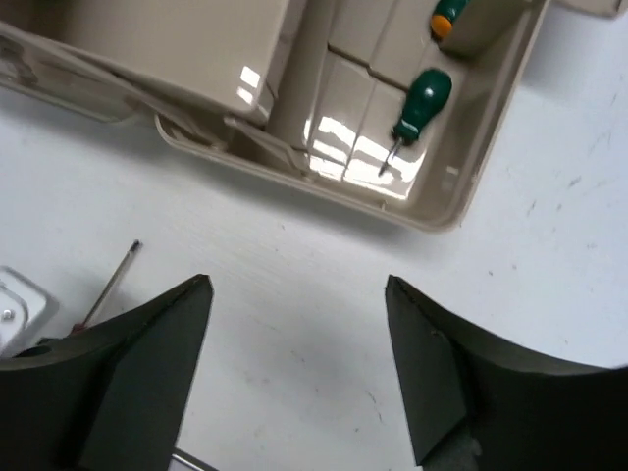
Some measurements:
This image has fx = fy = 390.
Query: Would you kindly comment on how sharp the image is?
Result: The image is slightly soft and blurry.
Query: What's the extra depth of point (201,265) beyond point (426,229)? Roughly is fine.
Result: 12cm
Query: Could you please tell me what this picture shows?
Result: The picture shows a beige compartmented box holding green-handled tools on a scuffed white surface, seen from above between two dark gripper fingers.
Query: Do you think the toolbox at (492,146) or the green screwdriver at (424,103) is closer to the camera?
Result: the toolbox
Query: Distance of the toolbox at (492,146) relative to point (505,227)? Roughly is fine.
Result: 13cm
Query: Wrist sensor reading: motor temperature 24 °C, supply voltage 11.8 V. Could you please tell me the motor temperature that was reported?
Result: It is 24 °C.
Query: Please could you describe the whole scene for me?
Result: A beige plastic box with compartments sits at the top of a white, marked surface, with a short green-handled screwdriver inside it and part of another green handle with an orange end near the top edge. On the left, a thin metal shaft and part of a pale object with a rounded corner lie on the surface. Two dark gripper fingers reach in from the bottom corners.
